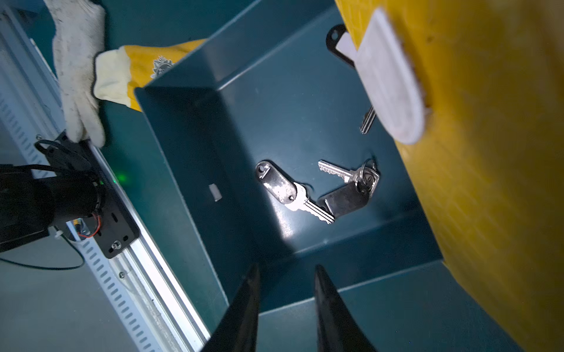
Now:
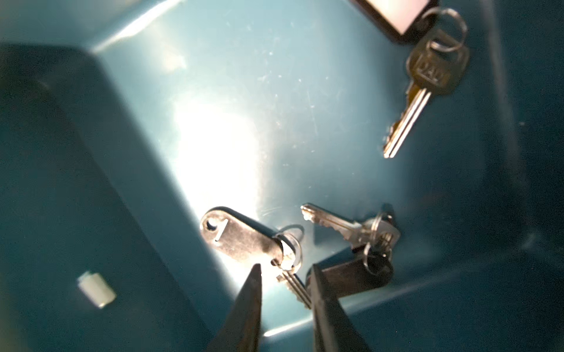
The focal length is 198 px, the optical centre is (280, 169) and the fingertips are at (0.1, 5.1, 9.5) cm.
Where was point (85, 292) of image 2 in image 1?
[211, 192]
